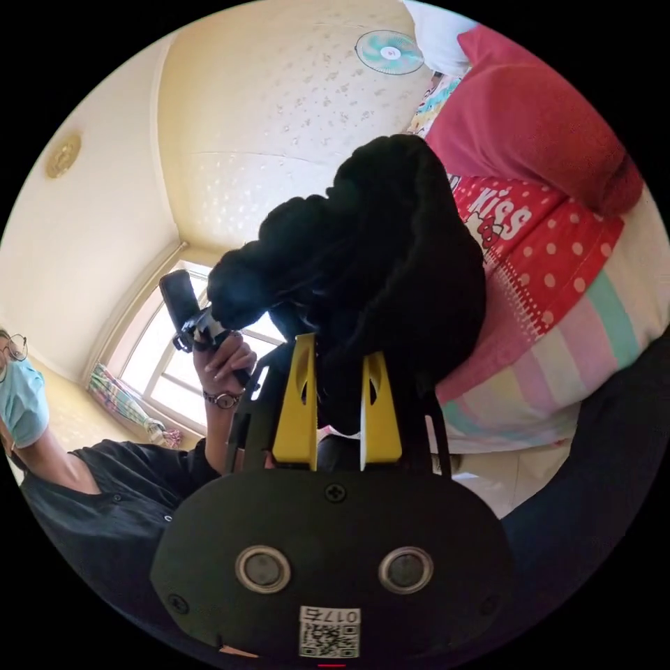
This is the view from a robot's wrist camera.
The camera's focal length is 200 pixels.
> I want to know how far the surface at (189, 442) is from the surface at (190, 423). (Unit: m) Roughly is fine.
About 0.23 meters, straight-line.
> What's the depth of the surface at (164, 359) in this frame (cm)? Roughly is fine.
It's roughly 180 centimeters from the lens.
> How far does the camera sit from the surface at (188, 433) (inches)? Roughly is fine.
Somewhere near 57 inches.
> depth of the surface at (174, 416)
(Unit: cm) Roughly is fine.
Looks like 155 centimeters.
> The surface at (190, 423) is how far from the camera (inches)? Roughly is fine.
It's 62 inches away.
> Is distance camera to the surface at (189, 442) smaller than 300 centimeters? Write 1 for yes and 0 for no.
1
